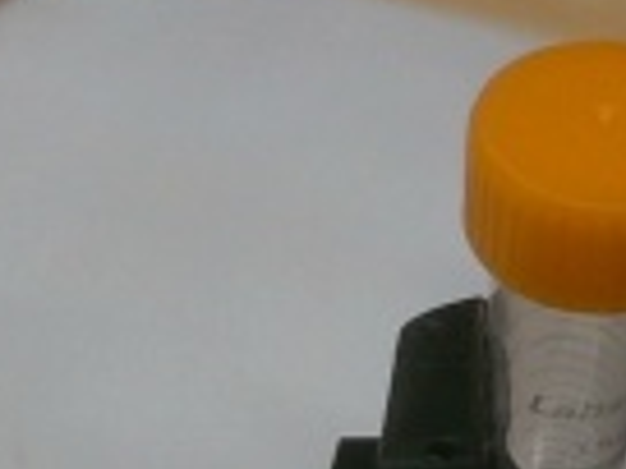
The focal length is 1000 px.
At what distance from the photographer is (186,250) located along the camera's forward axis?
0.32 meters

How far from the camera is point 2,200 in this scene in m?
0.34

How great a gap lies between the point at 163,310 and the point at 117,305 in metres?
0.01

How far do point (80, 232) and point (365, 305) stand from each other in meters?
0.10

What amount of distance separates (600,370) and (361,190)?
0.858ft

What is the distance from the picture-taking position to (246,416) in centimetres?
26.7

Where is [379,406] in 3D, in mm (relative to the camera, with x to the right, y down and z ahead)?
(18, 46, 265)

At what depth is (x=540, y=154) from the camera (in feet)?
0.20

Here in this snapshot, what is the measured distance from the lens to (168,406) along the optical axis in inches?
10.73

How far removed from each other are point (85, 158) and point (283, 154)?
66mm

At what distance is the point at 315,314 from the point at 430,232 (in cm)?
4.9

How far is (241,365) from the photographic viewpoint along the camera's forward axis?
11.07 inches

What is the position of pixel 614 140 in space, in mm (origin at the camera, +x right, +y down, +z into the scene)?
(19, -6, 60)

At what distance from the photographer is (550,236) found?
60 millimetres

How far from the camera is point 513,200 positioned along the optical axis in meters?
0.06

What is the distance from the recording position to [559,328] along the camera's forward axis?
0.07 m

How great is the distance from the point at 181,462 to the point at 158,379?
0.03 m

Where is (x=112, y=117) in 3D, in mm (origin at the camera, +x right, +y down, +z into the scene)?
(-68, -40, 374)
